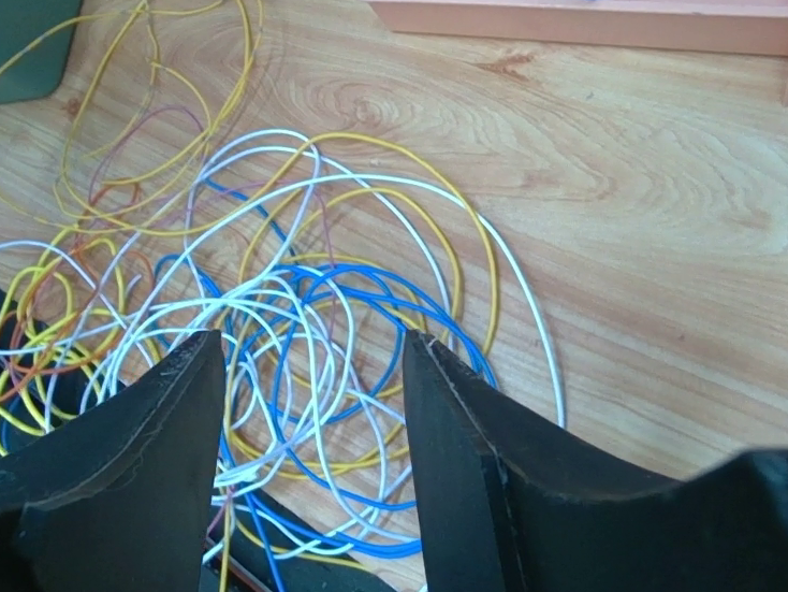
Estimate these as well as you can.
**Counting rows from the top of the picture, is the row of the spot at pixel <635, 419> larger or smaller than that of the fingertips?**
Larger

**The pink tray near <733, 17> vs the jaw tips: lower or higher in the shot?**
Higher

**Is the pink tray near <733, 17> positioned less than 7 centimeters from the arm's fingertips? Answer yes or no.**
No

